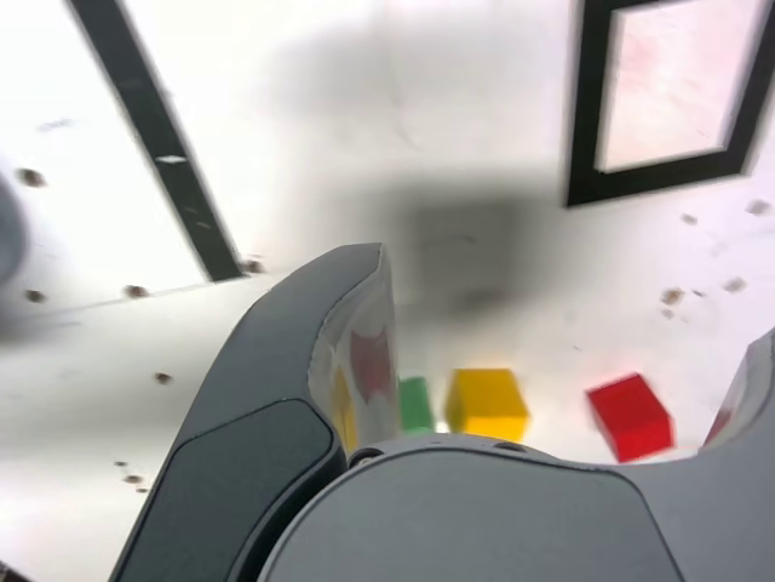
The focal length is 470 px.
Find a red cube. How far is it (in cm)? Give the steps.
Position in the image: (633, 421)
Opposite edges: (619, 381), (646, 455)
Size in the image = √((646 - 619)² + (455 - 381)²) = 79 px
Real size ≈ 5.2 cm
Distance from the camera = focal length × real size / size in the image = 470 × 5.2 / 79 = 30.9 cm
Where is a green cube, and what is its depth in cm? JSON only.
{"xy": [413, 388], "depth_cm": 30.7}
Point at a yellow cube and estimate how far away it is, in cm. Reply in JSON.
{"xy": [486, 405], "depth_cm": 28.9}
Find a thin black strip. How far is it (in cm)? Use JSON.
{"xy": [105, 24], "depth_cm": 17.5}
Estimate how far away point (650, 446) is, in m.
0.318
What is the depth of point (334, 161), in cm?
21.7
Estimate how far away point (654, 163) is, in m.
0.233
